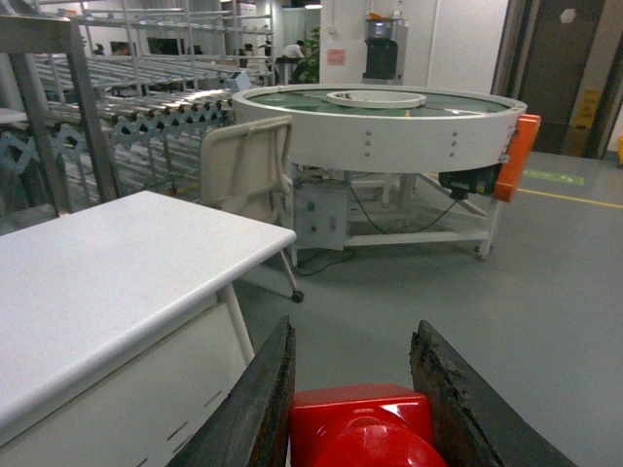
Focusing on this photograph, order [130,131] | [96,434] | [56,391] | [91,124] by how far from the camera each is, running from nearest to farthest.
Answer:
[56,391]
[96,434]
[91,124]
[130,131]

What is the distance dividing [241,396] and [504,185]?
2.06 m

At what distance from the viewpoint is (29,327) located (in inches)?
20.84

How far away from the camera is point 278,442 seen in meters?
0.08

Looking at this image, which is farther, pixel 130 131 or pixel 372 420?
pixel 130 131

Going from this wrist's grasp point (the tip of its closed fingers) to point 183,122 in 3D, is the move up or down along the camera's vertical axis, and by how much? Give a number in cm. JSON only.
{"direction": "up", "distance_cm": 72.3}

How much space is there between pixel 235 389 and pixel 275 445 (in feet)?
0.04

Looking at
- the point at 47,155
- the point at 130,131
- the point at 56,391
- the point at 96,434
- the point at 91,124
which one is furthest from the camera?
the point at 130,131

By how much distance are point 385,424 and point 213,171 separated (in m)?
1.24

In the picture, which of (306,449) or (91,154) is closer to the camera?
(306,449)

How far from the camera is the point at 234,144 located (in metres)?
1.24

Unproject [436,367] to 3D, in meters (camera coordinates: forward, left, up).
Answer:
(0.079, -0.024, -0.025)

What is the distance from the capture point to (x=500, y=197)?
6.329 feet

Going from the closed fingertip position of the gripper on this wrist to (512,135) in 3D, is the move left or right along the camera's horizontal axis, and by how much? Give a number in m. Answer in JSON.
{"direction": "right", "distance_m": 0.945}

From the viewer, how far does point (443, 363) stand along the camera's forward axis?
79 millimetres

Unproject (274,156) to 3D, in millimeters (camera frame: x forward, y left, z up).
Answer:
(1409, 150, 314)

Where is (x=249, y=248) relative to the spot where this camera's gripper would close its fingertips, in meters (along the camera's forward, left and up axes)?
(0.630, 0.134, 0.013)

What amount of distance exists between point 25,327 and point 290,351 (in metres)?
0.60

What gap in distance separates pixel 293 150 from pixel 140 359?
1.26 meters

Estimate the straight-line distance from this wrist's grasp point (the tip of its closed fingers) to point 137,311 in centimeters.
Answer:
53.6

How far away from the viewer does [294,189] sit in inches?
73.18

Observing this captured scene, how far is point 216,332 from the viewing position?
0.83 metres

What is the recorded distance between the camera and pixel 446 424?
0.247ft

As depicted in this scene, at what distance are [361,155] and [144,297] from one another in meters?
1.26

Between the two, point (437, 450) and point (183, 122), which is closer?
point (437, 450)

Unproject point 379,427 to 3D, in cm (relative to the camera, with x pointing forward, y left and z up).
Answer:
(7.3, -1.2, -3.4)

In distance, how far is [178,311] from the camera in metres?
0.58
